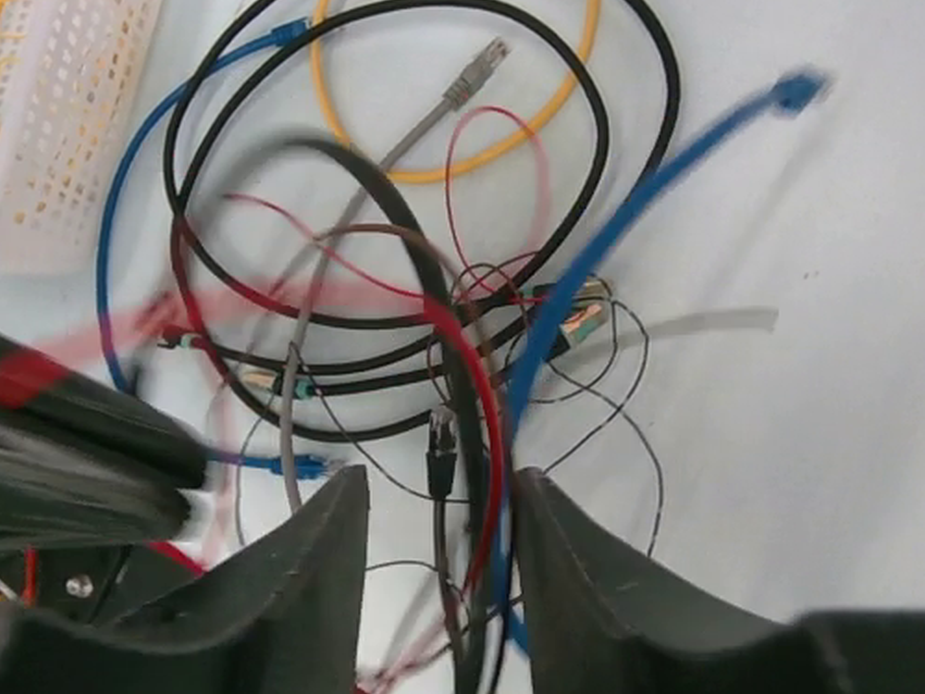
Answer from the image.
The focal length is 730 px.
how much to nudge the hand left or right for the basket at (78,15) Left: 20.2 centimeters
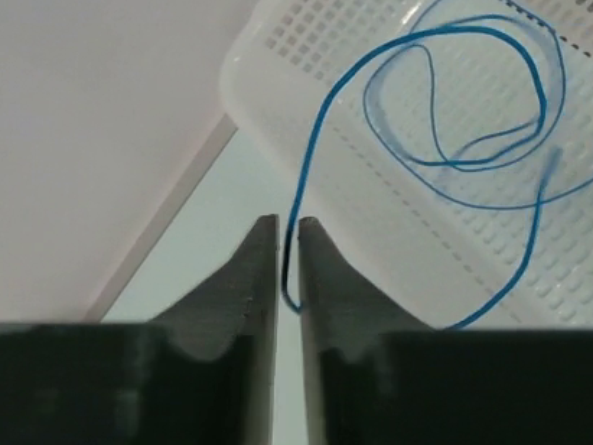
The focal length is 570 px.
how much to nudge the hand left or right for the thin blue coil Right: 16.3 centimeters
